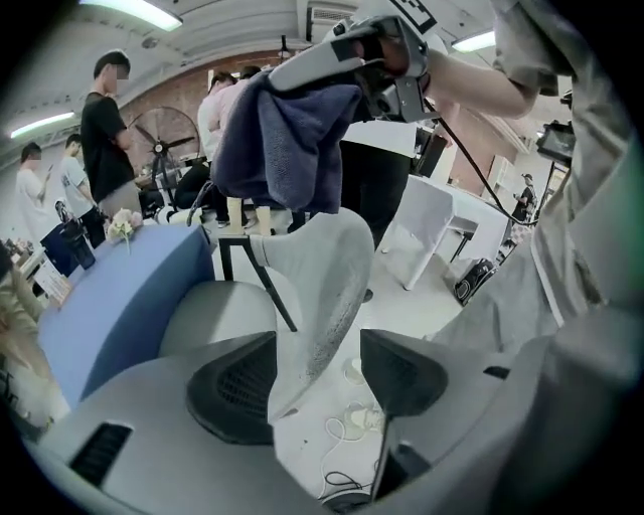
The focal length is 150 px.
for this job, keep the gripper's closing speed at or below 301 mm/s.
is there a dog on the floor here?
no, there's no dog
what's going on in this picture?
a gripper's view of a busy indoor room where a dark blue cloth hangs from a handheld device above a white chair, with several people standing around in the background.
Who's closer to the camera, the spot at pixel [225, 335] or the white chair near [432, 226]? Answer in a sentence.
That would be the spot at pixel [225, 335].
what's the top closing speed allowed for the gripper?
the top closing speed is 301 mm/s.
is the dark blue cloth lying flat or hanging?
it's hanging down in loose folds.
Checking: how far is the spot at pixel [192, 313] from my camera right now (cm)? Answer in a sentence.
Its depth is about 41.4 centimetres.
